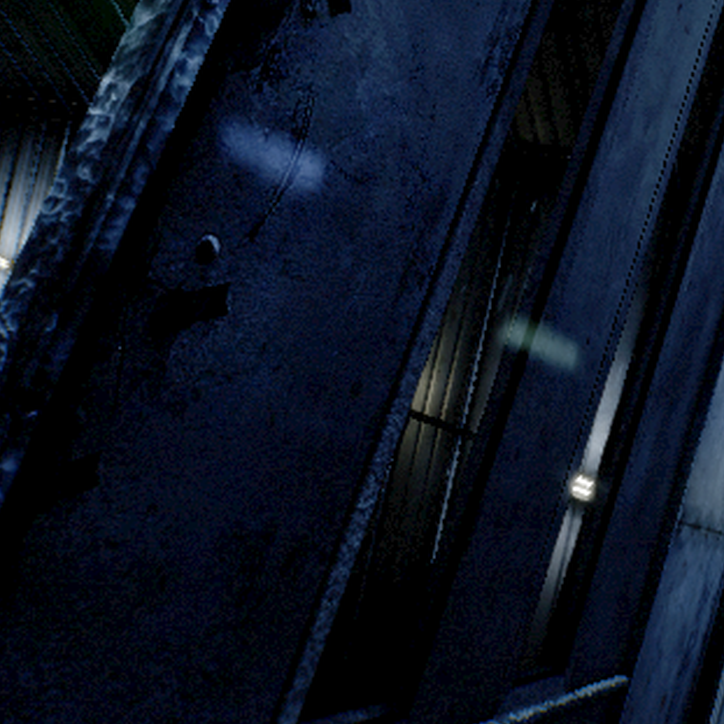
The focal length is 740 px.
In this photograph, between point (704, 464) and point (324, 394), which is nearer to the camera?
point (324, 394)

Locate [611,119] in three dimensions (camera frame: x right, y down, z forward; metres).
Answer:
(1.04, -1.00, 2.91)

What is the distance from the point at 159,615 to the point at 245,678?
1.35ft

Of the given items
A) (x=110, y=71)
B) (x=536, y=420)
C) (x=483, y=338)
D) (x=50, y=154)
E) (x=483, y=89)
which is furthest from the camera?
(x=50, y=154)

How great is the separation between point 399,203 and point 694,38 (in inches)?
93.6

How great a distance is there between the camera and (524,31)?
2267 millimetres

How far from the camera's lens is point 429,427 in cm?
1447

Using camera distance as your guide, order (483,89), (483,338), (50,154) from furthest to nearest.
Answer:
(50,154)
(483,338)
(483,89)

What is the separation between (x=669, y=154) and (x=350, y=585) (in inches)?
528

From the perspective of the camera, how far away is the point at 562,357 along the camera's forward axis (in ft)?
10.2

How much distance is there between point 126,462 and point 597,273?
2.26m

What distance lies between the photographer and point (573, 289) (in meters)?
3.04

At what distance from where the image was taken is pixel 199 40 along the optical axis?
1.37 metres

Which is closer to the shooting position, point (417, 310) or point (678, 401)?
point (417, 310)

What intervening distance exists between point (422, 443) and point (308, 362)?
12788mm

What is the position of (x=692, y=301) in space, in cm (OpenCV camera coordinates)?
(201, -37, 436)

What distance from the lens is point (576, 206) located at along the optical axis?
2.87m

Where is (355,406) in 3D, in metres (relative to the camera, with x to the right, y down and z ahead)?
(-0.01, 0.11, 2.13)

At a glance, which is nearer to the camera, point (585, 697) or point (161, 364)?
point (161, 364)

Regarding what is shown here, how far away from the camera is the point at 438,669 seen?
292cm

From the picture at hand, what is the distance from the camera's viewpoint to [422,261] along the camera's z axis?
86.3 inches

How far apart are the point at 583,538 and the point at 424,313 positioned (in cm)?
263

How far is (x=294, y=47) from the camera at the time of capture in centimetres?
162
